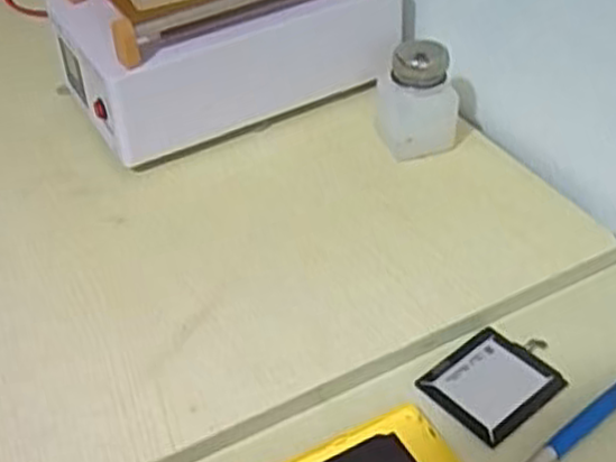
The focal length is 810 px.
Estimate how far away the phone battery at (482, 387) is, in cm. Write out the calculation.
Edge pixels: (452, 417), (545, 342)
Real span ≈ 7.2 cm
Span in pixels = √((545 − 452)² + (417 − 342)²) = 119 px
Distance from the camera = focal length × real span / span in pixels = 810 × 7.2 / 119 = 49.0 cm
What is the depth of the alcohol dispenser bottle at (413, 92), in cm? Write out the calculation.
Edge pixels: (417, 39), (417, 158)
Real span ≈ 9.1 cm
Span in pixels = 158 − 39 = 119 px
Distance from the camera = focal length × real span / span in pixels = 810 × 9.1 / 119 = 61.9 cm
